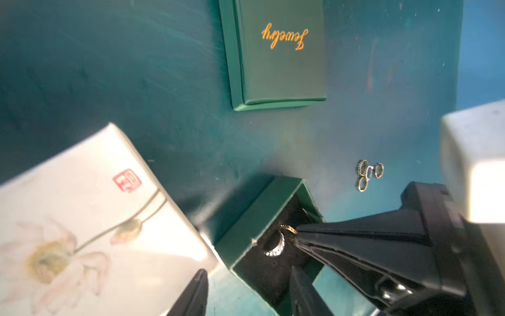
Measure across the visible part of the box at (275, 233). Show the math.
Real size ≈ 8.1 cm
Edges: (248, 209), (319, 272)
Apparent size = √((319 - 248)² + (272 - 209)²) = 95 px
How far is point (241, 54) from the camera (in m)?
0.11
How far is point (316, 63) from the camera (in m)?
0.14
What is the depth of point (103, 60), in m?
0.10
